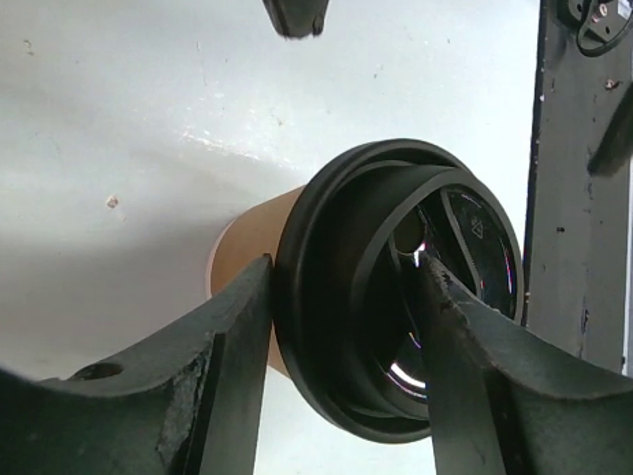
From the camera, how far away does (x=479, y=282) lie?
15.5 centimetres

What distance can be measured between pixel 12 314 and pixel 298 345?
4.26 inches

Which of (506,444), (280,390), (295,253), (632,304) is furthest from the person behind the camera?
(632,304)

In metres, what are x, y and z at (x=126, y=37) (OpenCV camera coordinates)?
(-0.073, -0.077, 0.207)

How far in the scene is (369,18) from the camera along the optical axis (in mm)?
272

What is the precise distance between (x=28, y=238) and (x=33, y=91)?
0.169 ft

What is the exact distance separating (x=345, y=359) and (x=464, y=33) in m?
0.247

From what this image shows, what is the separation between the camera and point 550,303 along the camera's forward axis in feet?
1.116

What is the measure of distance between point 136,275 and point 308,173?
0.089 m

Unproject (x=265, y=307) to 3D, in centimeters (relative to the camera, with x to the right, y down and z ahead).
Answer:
(-1.2, 1.7, 13.2)

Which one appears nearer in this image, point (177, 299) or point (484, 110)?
point (177, 299)

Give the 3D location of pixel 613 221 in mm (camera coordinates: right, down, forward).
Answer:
(223, -12, 386)

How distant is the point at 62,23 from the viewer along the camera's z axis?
7.66 inches

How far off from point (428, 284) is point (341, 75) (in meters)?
0.162

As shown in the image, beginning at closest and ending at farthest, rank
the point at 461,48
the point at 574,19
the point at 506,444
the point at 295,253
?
1. the point at 506,444
2. the point at 295,253
3. the point at 461,48
4. the point at 574,19

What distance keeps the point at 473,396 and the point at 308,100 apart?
19.3 centimetres

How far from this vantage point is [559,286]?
0.346 m

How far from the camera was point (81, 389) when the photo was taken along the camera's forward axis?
65 millimetres

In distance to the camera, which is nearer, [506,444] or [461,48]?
[506,444]

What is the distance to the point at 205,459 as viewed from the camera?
0.082m

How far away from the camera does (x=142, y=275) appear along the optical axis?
209 millimetres

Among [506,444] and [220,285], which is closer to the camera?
[506,444]

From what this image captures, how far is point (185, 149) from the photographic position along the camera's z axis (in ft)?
0.717
